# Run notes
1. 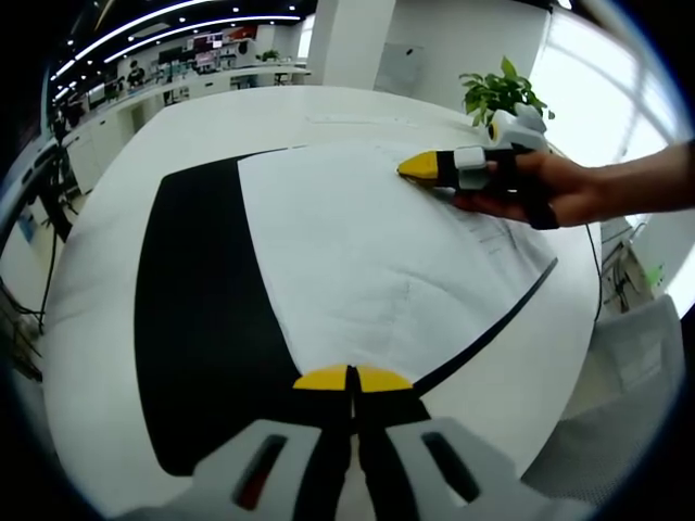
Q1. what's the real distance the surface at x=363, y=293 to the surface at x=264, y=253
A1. About 79 millimeters apart.

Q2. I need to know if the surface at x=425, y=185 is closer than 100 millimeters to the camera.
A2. no

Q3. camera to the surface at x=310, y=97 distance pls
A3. About 577 millimeters from the camera.

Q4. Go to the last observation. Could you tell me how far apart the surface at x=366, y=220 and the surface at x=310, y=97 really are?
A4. It's about 622 millimeters.

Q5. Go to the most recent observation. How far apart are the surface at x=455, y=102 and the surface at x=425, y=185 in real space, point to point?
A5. My estimate is 2795 millimeters.

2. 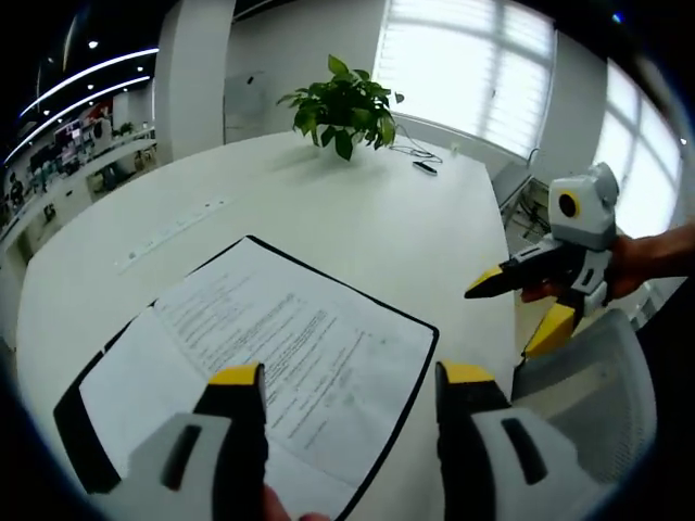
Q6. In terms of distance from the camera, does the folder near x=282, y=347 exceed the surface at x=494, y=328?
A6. no

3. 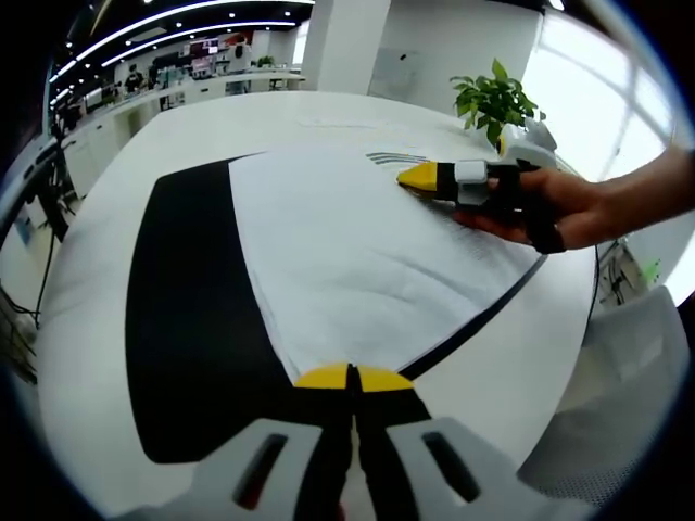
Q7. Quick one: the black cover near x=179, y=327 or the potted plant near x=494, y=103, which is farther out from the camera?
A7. That would be the potted plant.

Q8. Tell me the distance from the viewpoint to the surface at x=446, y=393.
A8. Close to 119 millimeters.

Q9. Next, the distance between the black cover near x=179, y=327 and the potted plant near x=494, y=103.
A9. approx 990 millimeters

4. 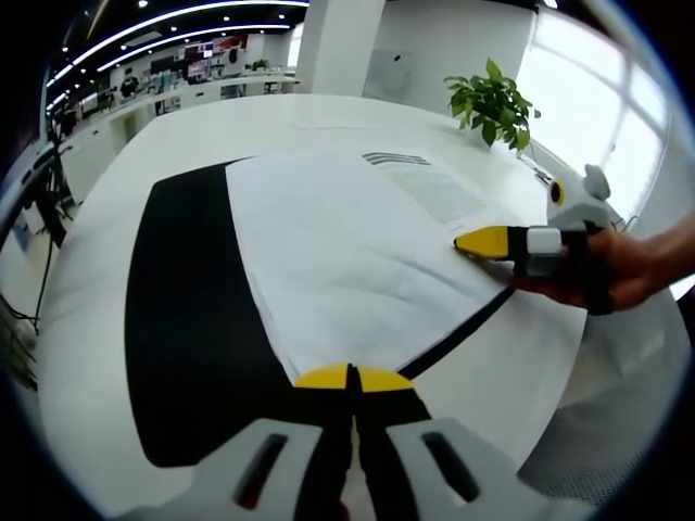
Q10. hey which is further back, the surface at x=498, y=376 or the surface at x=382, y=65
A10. The surface at x=382, y=65 is the more distant one.

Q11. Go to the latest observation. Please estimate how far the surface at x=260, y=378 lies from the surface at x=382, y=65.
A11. Roughly 3789 millimeters.

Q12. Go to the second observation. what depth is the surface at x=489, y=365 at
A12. Roughly 221 millimeters.

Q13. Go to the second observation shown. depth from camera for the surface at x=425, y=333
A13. 237 millimeters.

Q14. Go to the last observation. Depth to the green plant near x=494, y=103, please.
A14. 564 millimeters or so.

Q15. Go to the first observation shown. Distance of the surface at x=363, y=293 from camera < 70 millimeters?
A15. no

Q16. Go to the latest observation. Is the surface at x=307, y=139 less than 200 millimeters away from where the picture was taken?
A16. no

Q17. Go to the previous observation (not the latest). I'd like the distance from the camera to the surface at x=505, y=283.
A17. Around 181 millimeters.

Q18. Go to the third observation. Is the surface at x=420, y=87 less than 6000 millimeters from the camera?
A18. yes

